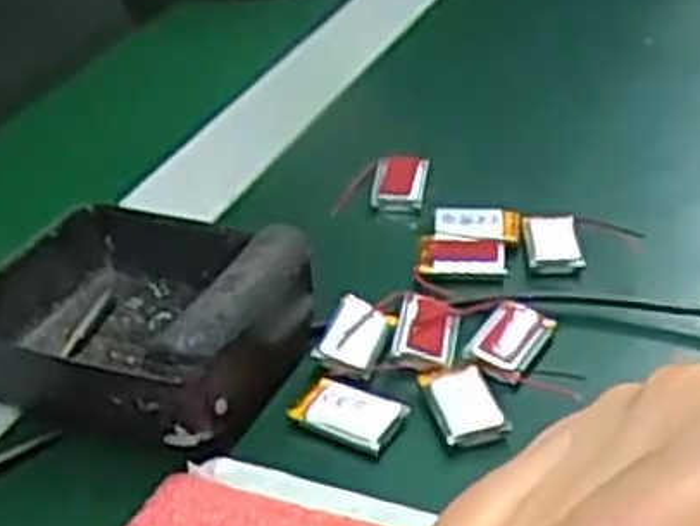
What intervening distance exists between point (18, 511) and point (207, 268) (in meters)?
0.10

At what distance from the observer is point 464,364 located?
369mm

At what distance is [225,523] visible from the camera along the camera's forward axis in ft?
1.03

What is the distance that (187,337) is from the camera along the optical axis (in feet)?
1.07

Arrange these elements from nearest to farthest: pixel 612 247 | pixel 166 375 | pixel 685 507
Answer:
pixel 685 507, pixel 166 375, pixel 612 247

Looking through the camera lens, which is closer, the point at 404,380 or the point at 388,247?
the point at 404,380

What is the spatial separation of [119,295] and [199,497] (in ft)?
0.38

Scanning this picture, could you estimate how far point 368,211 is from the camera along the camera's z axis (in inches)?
17.88

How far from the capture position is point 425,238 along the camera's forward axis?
0.43m

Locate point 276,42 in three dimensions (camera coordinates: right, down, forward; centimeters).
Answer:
(-5.6, -17.0, 92.6)

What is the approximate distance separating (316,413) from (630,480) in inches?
7.74

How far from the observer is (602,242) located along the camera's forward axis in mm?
424

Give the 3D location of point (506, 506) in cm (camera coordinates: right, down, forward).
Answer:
(2.4, 3.8, 18.2)

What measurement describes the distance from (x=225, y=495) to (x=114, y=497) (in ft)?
0.13

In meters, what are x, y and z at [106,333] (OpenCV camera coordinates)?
(-0.080, 0.024, 0.394)

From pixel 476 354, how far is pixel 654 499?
0.22 meters

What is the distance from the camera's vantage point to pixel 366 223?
1.470 ft

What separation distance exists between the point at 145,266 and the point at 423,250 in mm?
98

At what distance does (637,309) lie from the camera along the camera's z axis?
39.5 cm

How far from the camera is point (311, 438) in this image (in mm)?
352

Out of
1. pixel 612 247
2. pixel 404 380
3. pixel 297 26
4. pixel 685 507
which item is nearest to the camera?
pixel 685 507

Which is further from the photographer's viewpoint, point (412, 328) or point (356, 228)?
point (356, 228)

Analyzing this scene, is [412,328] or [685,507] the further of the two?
[412,328]
